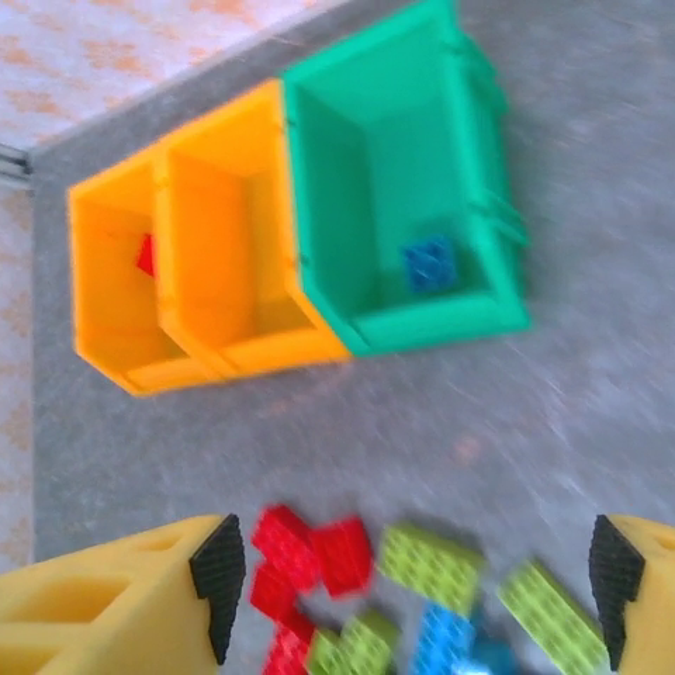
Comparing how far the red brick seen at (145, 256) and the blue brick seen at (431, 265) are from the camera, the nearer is the blue brick.
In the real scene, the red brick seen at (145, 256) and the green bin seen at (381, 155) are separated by 9 in, point to point.
